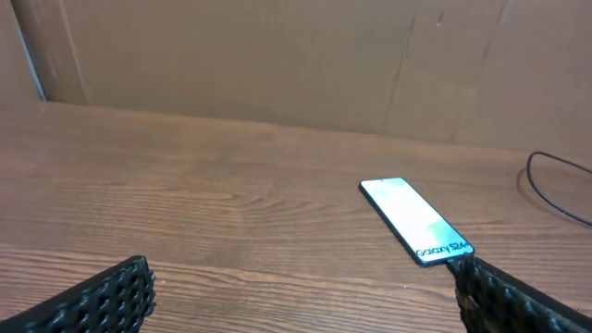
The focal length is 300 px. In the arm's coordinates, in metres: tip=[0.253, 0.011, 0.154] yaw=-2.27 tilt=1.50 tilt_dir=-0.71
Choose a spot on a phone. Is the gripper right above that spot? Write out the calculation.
Phone: at (435, 243)
Spot straight below the gripper: below the picture
Offset right in the picture ≈ 0.177 m
Offset up in the picture ≈ 0.186 m
Picture right, in the arm's axes = (cos(yaw), sin(yaw)) = (cos(-2.27), sin(-2.27)) = (-0.644, -0.765)
Picture up, in the arm's axes = (-sin(yaw), cos(yaw)) = (0.765, -0.644)
Move = offset right * picture right + offset up * picture up = 0.177 * (-0.644, -0.765) + 0.186 * (0.765, -0.644) = (0.028, -0.255) m
Goal = tip + move = (0.253, 0.011) + (0.028, -0.255) = (0.281, -0.244) m
Distance to move = sqrt(0.028^2 + (-0.255)^2) = 0.257 m
Lined up (within 0.02 m)? 0.257 >= 0.02, so no
